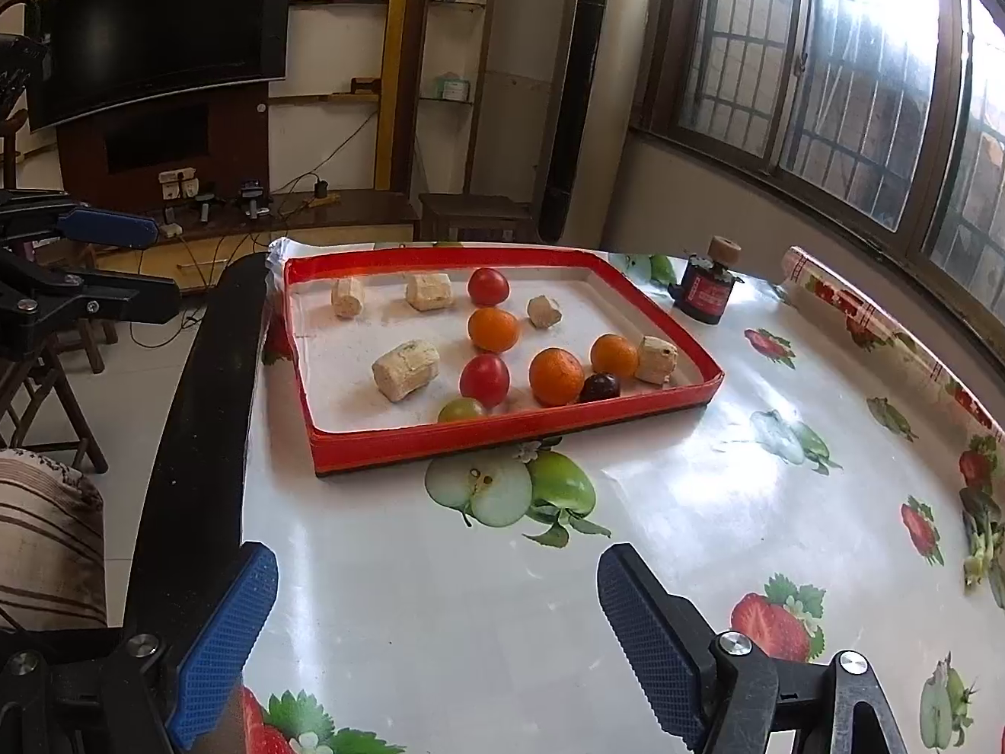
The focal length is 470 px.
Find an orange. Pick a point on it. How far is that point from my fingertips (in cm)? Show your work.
Where the fingertips would meet: pixel (438, 550), depth ≈ 12.9 cm
Orange: pixel (556, 372), depth ≈ 27.7 cm
Forward = object depth − fingertip depth = 27.7 − 12.9 = 14.8 cm
Right of the fingertips ≈ 7.2 cm
Down from the fingertips ≈ -6.6 cm
Straight-line distance = √(forward² + right² + down²) = √(14.8² + 7.2² + (-6.6)²) = 17.7 cm
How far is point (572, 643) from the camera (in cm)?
18.1
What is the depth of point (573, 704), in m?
0.160
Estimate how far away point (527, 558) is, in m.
0.213
